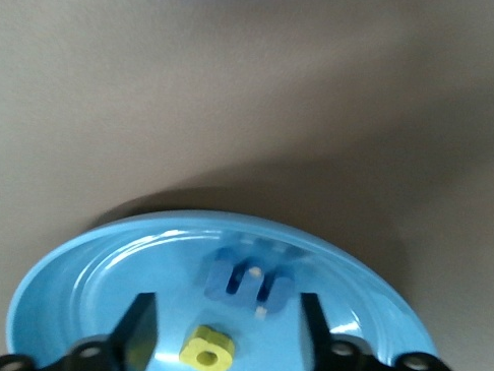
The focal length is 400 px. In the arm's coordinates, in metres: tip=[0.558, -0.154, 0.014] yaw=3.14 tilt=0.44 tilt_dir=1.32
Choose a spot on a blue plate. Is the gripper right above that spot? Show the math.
Blue plate: pixel (55, 270)
Where the gripper would land: (230, 299)
Offset right in the picture ≈ -0.073 m
Offset up in the picture ≈ 0.016 m
Picture right, in the arm's axes = (cos(yaw), sin(yaw)) = (cos(3.14), sin(3.14)) = (-1.000, 0.002)
Picture up, in the arm's axes = (-sin(yaw), cos(yaw)) = (-0.002, -1.000)
Move = offset right × picture right + offset up × picture up = -0.073 × (-1.000, 0.002) + 0.016 × (-0.002, -1.000) = (0.073, -0.016) m
New position = tip + move = (0.558, -0.154) + (0.073, -0.016) = (0.631, -0.170) m
Distance to move = √(0.073² + (-0.016)²) = 0.075 m
Lined up (within 0.02 m)? 0.075 ≥ 0.02, so no
